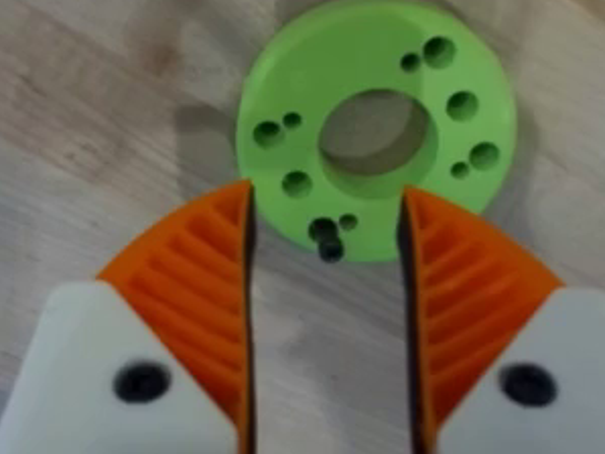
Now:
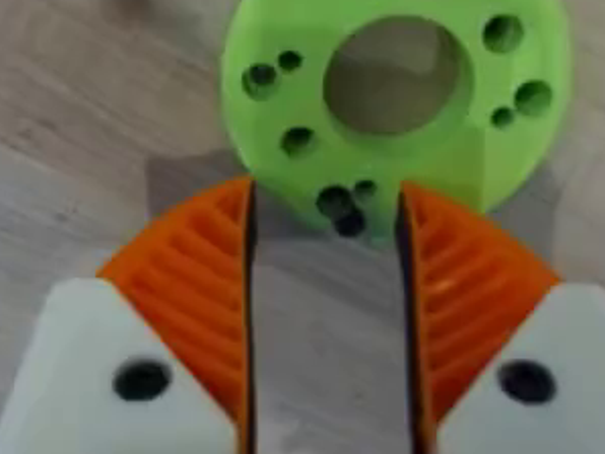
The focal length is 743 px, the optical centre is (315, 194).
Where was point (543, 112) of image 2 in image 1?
[492, 166]
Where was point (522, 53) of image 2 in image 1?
[477, 121]
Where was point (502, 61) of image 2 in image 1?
[460, 127]
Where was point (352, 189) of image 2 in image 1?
[337, 221]
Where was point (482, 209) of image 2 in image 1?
hidden
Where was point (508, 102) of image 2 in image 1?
[465, 158]
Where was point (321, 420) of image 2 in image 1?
[302, 398]
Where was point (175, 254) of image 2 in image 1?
on the gripper
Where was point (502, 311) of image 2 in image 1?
on the gripper
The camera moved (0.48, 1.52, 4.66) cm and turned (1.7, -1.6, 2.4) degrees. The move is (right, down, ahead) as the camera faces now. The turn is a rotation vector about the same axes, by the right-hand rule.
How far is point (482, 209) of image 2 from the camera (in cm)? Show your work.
Same point in image 1: hidden, so can't triangulate
Estimated depth ~ 20.6 cm
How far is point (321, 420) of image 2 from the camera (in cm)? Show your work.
Same point in image 1: (302, 398)
Lens distortion: small
Without the rotation = (302, 398) rotated by (-1.7, 1.6, -2.4) degrees = (332, 422)
Shift in x = 332 - 321 = 11 px
Pixels from centre = 332 - 315 = 17 px
Depth = (focal length * move right - pixels from centre * move ahead) / shift = (743 * 0.48 - 17 * 4.66) / 11 = (356.64 - 79.22) / 11 = 277.42 / 11 = 25.2 cm
